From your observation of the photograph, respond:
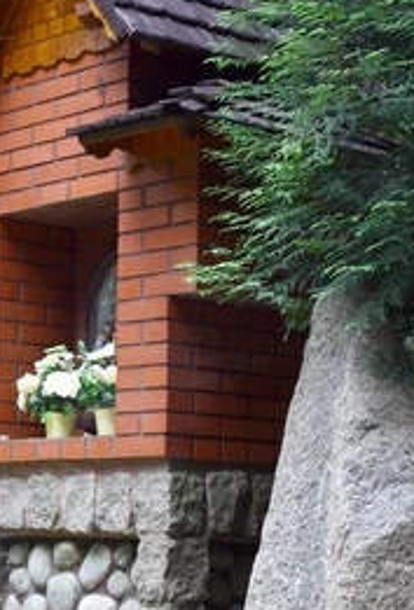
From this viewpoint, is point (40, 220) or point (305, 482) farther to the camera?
point (40, 220)

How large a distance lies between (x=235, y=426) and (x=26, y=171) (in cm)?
193

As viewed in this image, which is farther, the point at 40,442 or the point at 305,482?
the point at 40,442

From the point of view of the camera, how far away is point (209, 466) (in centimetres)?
746

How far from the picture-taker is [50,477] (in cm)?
793

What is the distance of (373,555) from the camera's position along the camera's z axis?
5710mm

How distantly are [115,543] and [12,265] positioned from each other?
1.82 meters

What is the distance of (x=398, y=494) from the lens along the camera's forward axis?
229 inches

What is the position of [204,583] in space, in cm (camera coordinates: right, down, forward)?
(-1, 137, 727)

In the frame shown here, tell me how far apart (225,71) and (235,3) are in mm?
686

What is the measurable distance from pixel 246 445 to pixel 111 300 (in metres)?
1.44

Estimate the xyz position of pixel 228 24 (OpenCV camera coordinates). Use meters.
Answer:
(0.10, -1.31, 6.90)

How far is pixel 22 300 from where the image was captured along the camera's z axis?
857cm

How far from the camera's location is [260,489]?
7634mm

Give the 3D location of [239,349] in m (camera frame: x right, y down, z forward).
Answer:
(0.17, 0.23, 7.72)

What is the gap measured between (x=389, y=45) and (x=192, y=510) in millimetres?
2566

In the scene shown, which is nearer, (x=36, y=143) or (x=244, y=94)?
(x=244, y=94)

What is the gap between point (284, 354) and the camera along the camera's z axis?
314 inches

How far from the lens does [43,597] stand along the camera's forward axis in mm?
8074

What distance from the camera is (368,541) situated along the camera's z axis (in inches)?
226

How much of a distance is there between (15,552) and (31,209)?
194cm
